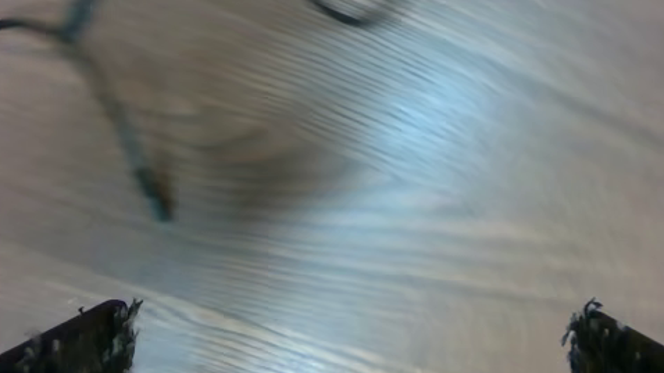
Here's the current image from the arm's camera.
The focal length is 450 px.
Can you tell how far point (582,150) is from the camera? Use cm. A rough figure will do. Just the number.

29

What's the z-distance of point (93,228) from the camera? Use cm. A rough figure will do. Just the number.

29

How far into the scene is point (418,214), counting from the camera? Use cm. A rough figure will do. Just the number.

29

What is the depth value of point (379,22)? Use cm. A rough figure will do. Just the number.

27

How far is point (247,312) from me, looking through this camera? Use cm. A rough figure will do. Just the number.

30

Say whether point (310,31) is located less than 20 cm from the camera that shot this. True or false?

false

